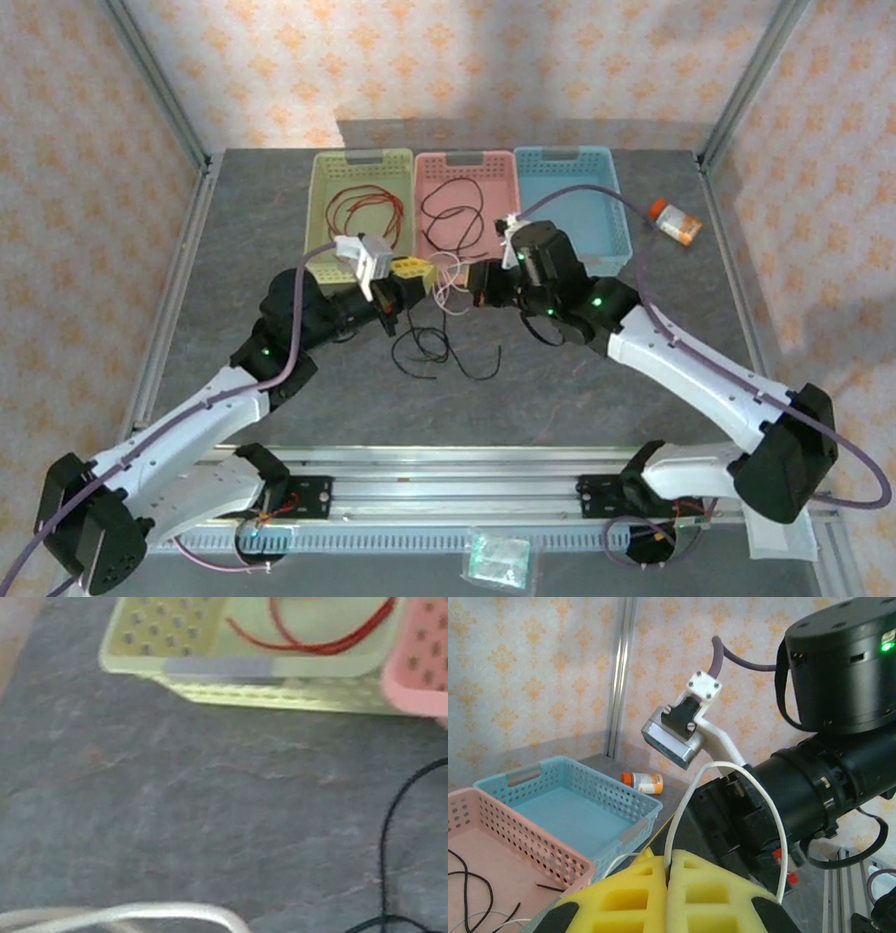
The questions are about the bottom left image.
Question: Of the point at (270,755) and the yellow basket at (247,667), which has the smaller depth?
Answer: the yellow basket at (247,667)

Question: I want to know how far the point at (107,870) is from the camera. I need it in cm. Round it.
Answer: 47 cm

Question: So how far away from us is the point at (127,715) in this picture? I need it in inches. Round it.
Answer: 20 in

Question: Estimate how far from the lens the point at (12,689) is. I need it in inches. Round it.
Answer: 25 in

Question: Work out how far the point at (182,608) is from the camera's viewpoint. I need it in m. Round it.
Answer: 0.46 m

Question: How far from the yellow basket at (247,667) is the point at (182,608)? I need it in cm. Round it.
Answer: 14 cm

